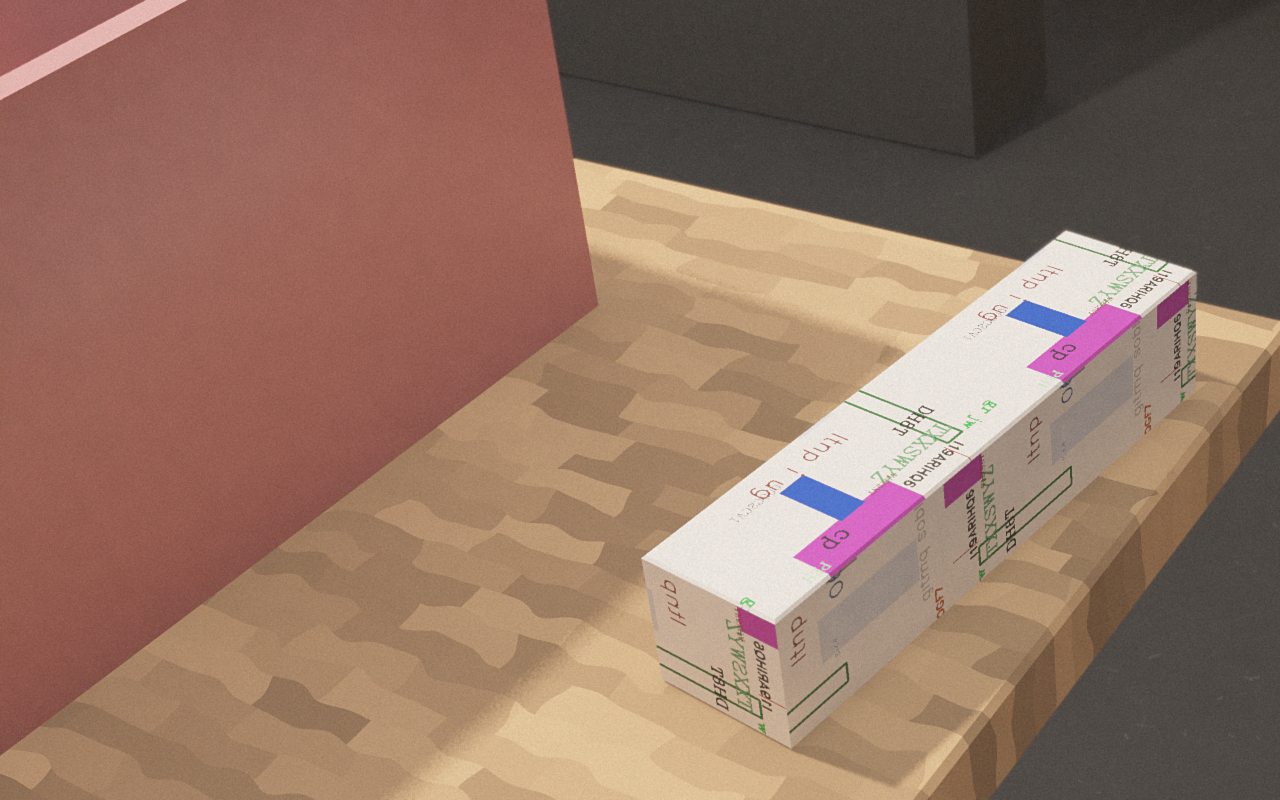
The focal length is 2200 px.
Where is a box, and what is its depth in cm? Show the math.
Pixel: (919, 485)
Edges: (856, 393), (1003, 559)
Size in pixels = √((1003 - 856)² + (559 - 393)²) = 222 px
True size ≈ 6.1 cm
Depth = focal length × true size / size in pixels = 2200 × 6.1 / 222 = 60.5 cm
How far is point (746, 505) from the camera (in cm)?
57.5
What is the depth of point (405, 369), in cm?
68.2
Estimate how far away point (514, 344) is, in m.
0.719
